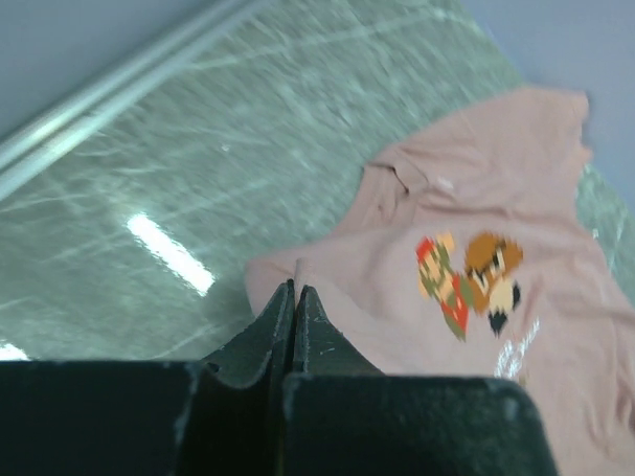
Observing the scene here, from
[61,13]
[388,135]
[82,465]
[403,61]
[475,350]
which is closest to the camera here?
[82,465]

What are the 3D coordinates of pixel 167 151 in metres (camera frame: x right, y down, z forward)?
(-0.133, -0.077, 0.364)

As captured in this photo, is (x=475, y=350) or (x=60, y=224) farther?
(x=475, y=350)

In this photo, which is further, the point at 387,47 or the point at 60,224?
the point at 387,47

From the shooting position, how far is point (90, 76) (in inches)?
13.92

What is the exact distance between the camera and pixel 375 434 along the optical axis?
0.03 metres

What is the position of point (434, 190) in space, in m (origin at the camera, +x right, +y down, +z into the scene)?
(0.135, -0.054, 0.472)

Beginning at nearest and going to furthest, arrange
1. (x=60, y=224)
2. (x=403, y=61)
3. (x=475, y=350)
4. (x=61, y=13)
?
(x=61, y=13) < (x=60, y=224) < (x=475, y=350) < (x=403, y=61)

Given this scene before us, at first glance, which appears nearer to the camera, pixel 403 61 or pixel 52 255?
pixel 52 255

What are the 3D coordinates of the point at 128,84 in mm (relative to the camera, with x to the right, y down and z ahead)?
(-168, -137, 363)

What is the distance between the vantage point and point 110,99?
1.163 feet

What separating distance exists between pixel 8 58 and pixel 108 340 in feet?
0.70

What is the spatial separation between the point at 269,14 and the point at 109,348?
361 millimetres

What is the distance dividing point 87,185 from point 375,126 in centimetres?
29.3

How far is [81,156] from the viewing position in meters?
0.34

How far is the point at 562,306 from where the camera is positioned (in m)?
0.50

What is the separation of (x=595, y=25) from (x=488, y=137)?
17.0 cm

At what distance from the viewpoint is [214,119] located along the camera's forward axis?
387 millimetres

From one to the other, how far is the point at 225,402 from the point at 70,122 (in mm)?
372

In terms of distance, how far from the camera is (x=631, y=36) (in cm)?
47.1

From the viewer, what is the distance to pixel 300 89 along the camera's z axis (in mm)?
430

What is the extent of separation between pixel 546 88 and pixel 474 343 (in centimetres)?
38.0

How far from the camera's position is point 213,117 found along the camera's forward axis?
0.39m
